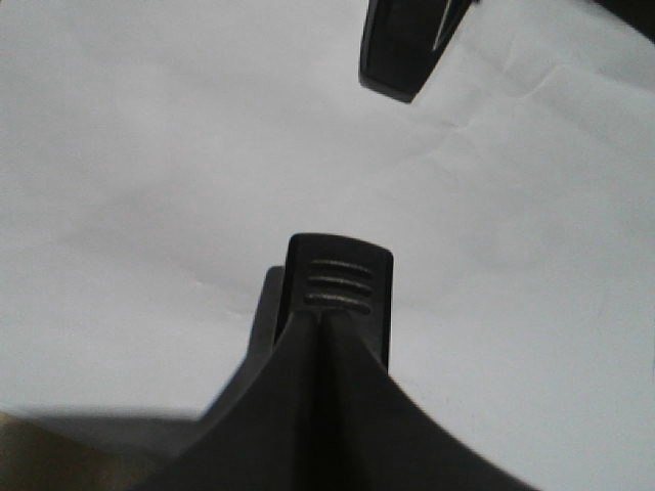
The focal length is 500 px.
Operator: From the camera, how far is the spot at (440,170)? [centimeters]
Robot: 22.8
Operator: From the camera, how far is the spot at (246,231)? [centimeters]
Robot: 20.4
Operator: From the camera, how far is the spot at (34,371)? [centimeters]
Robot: 17.3
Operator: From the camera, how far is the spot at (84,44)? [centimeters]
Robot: 24.2
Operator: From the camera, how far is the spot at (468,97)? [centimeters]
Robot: 25.0
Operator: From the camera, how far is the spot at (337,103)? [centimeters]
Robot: 23.8
